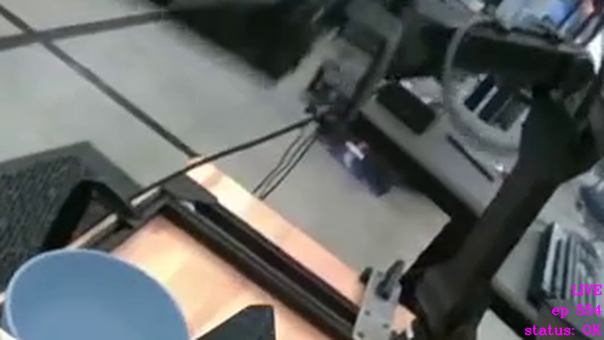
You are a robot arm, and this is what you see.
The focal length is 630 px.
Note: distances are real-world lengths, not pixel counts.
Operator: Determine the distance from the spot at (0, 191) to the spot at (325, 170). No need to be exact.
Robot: around 232cm
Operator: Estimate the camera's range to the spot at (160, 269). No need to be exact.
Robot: around 69cm
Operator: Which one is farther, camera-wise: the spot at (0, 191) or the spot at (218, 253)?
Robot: the spot at (0, 191)
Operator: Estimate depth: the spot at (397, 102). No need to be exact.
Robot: around 115cm
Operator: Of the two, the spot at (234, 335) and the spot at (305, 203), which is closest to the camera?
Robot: the spot at (234, 335)
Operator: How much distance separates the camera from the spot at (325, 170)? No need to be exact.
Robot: around 329cm
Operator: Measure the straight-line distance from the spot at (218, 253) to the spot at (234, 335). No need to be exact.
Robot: around 69cm
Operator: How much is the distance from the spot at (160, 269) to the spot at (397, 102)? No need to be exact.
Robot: around 61cm
